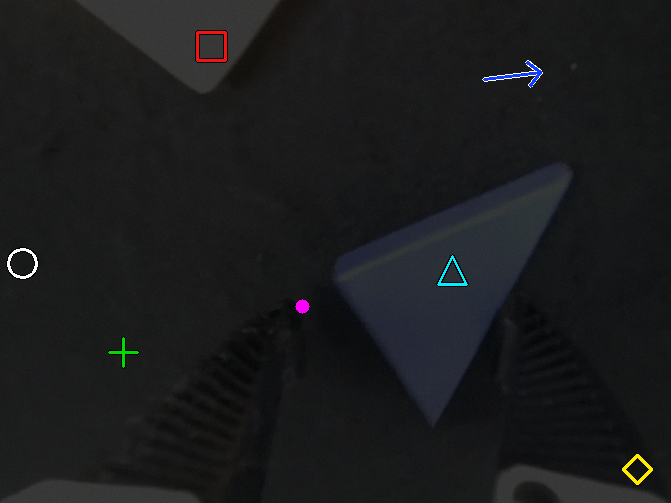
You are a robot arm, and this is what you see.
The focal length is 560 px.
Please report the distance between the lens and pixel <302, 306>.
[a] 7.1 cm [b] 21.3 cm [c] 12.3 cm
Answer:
c
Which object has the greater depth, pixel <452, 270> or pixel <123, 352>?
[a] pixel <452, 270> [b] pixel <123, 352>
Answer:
b
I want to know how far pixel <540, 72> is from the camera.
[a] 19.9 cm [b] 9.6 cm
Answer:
b
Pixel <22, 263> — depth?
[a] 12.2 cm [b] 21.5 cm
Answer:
a
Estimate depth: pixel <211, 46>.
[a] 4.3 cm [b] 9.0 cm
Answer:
b
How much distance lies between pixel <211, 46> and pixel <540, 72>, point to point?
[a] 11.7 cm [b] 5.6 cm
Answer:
b
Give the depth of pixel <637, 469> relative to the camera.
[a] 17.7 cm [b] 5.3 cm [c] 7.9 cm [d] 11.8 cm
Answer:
c
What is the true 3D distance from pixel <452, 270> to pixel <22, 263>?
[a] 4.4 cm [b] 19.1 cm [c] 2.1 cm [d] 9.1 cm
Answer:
d
